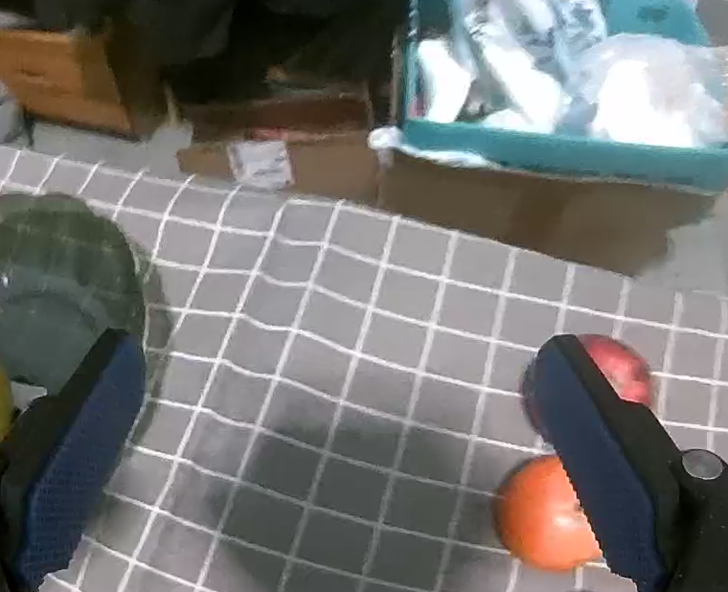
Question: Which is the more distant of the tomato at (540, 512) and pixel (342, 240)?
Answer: Out of the tomato at (540, 512) and pixel (342, 240), the one further from the camera is pixel (342, 240).

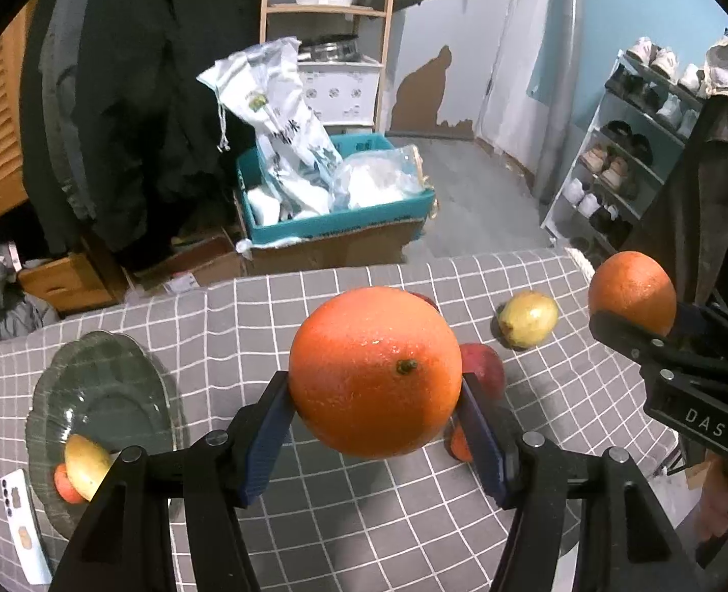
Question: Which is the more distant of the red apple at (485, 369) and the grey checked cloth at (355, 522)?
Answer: Out of the red apple at (485, 369) and the grey checked cloth at (355, 522), the one further from the camera is the red apple.

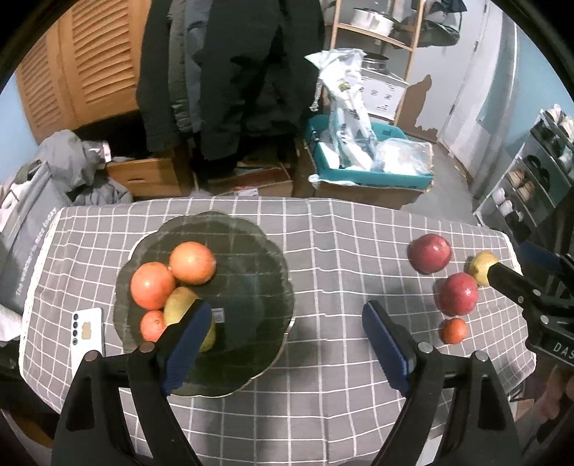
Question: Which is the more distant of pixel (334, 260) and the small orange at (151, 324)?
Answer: Out of pixel (334, 260) and the small orange at (151, 324), the one further from the camera is pixel (334, 260).

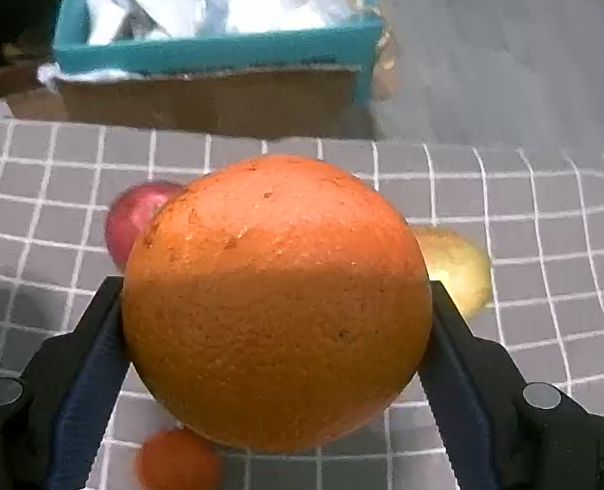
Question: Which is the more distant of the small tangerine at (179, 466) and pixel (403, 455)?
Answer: Out of the small tangerine at (179, 466) and pixel (403, 455), the one further from the camera is pixel (403, 455).

